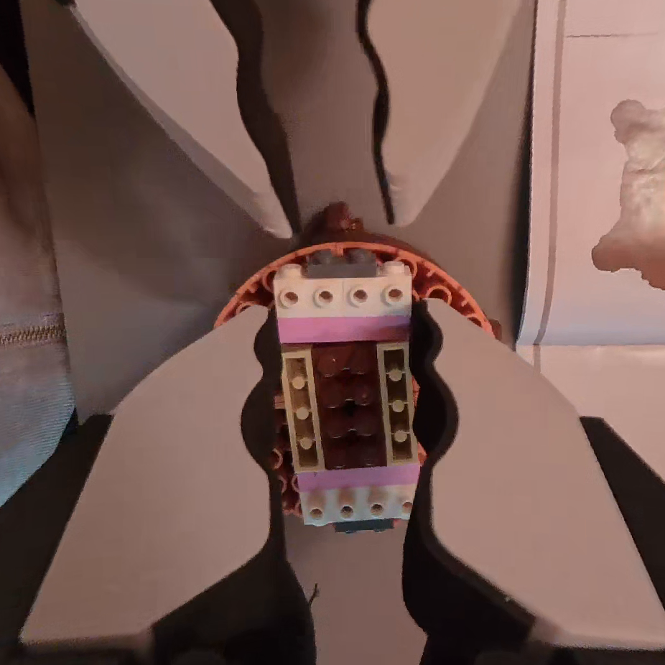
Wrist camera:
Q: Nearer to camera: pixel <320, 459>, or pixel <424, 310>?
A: Pixel <424, 310>
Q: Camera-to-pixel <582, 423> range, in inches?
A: ~3.5in
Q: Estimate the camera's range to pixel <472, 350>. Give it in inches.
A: ~4.2in
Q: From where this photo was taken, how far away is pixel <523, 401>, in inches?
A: ~3.7in
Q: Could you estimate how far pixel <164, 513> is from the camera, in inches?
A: ~3.0in
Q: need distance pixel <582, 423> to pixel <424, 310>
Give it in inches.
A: ~1.6in
